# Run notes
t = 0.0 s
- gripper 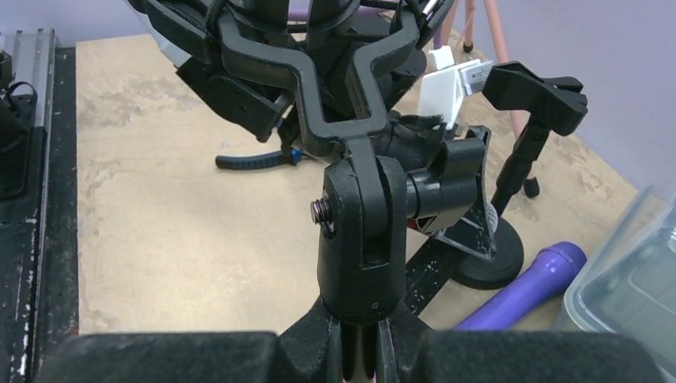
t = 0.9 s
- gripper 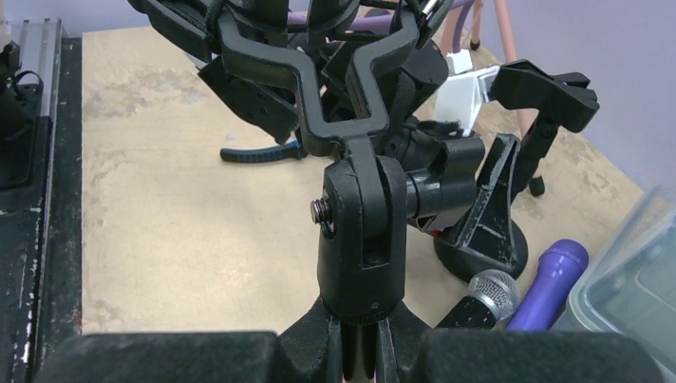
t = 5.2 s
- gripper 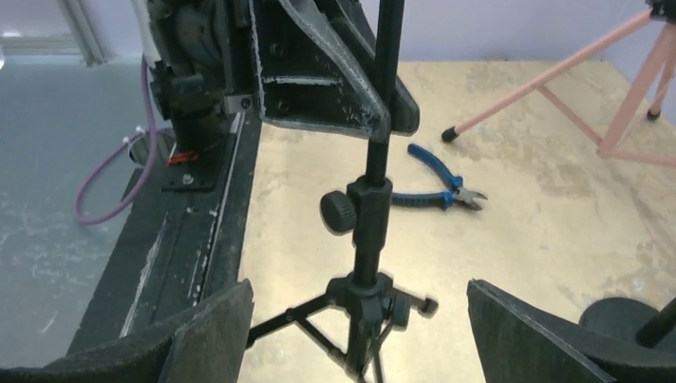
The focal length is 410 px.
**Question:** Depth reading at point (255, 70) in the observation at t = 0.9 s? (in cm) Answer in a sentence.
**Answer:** From where the picture was taken, point (255, 70) in the observation at t = 0.9 s is about 10.5 centimetres away.

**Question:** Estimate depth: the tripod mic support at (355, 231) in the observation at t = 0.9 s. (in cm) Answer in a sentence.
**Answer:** The z-distance from the camera to the tripod mic support at (355, 231) in the observation at t = 0.9 s is 8.4 centimetres.

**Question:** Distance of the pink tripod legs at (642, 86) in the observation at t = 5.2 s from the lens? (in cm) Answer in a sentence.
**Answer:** The scene depth at the pink tripod legs at (642, 86) in the observation at t = 5.2 s is 47.5 centimetres.

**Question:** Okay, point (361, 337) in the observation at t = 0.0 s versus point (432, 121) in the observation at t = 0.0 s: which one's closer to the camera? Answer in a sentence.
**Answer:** From the camera's viewpoint, the closer of point (361, 337) in the observation at t = 0.0 s and point (432, 121) in the observation at t = 0.0 s is point (361, 337) in the observation at t = 0.0 s.

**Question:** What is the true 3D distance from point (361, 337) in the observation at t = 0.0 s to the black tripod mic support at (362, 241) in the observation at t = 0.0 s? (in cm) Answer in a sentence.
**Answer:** A straight line from point (361, 337) in the observation at t = 0.0 s to the black tripod mic support at (362, 241) in the observation at t = 0.0 s would be 2.7 centimetres long.

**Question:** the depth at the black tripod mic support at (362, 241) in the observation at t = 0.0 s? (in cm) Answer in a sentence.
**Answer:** In camera coordinates, the black tripod mic support at (362, 241) in the observation at t = 0.0 s has a depth of 8.6 centimetres.

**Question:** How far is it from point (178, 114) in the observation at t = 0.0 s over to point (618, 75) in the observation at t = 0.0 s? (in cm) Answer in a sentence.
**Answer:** The Euclidean distance from point (178, 114) in the observation at t = 0.0 s to point (618, 75) in the observation at t = 0.0 s measures 63.7 centimetres.

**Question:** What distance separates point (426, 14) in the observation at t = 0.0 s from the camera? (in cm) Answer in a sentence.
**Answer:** The camera is separated from point (426, 14) in the observation at t = 0.0 s by 11.0 centimetres.

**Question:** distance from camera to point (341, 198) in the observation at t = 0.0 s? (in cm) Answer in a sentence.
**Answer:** Relative to the camera, point (341, 198) in the observation at t = 0.0 s sits at a depth of 8.2 centimetres.

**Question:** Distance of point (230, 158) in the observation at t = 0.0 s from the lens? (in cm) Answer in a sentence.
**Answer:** Seen from the camera, point (230, 158) in the observation at t = 0.0 s lies at a depth of 54.1 centimetres.

